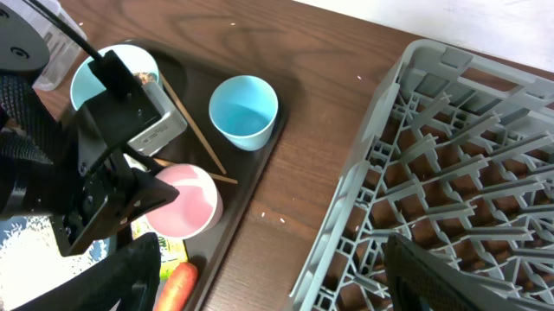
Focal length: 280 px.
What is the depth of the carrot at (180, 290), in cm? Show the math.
Actual size ≈ 3.0 cm
Endpoints: (166, 283), (189, 295)
Apparent size = √((189 - 166)² + (295 - 283)²) = 26 px
Depth = focal length · actual size / apparent size = 280 · 3.0 / 26 = 32.3 cm
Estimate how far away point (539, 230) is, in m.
0.326
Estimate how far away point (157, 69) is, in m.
0.375
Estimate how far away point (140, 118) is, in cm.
19.3
